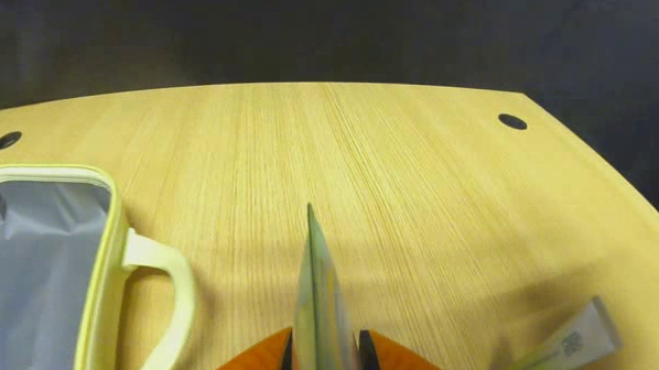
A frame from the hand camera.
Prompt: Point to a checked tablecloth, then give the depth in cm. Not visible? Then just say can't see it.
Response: can't see it

Prompt: depth of the surface at 614,280
Report lengths in cm. Roughly is fine. Reply in plain English.
Response: The distance from the camera to the surface at 614,280 is 29 centimetres.

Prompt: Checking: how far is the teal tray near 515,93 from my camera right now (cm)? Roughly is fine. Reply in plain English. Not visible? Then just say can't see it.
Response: can't see it

Prompt: Find the light wooden table. Give the pixel, then the depth in cm. Not visible? Then just say can't see it.
Response: 387,167, 43 centimetres

Prompt: How far back from the lens is the clamped tube (cm)? Roughly is fine. Reply in plain English. Not visible? Then just say can't see it.
Response: In camera coordinates, the clamped tube has a depth of 11 centimetres.

